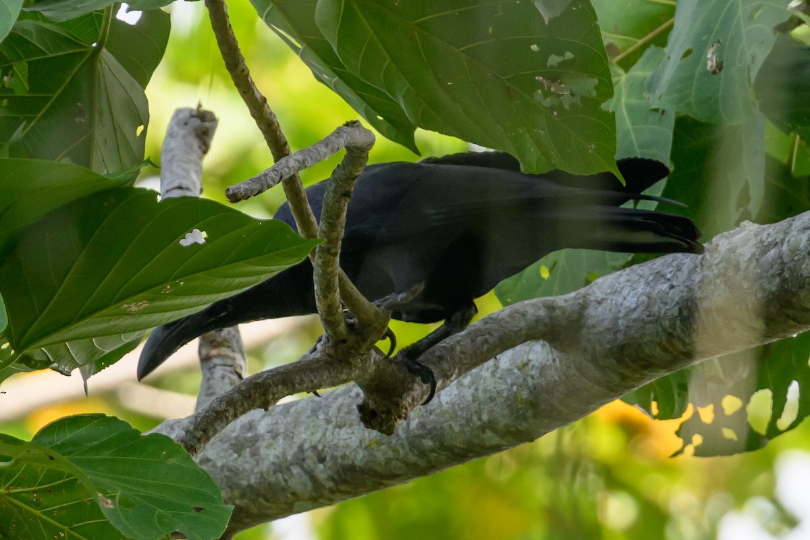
**Question:** What's nearer the camera in this picture, the bare twig at pixel x=190, y=183 or the green leaf at pixel x=559, y=273?
**Answer:** The green leaf.

**Question:** Q: distance between the leaf stem at pixel x=644, y=40 and the green leaf at pixel x=559, y=273? Report lengths in inches.
**Answer:** 7.5 inches.

**Question:** For my depth test, please say which of the spot at pixel x=764, y=374 and the spot at pixel x=568, y=2 is the farther object.
**Answer:** The spot at pixel x=764, y=374.

**Question:** Which is more close to camera, the spot at pixel x=455, y=28 or the sunlit leaf at pixel x=640, y=113?
**Answer:** The spot at pixel x=455, y=28.

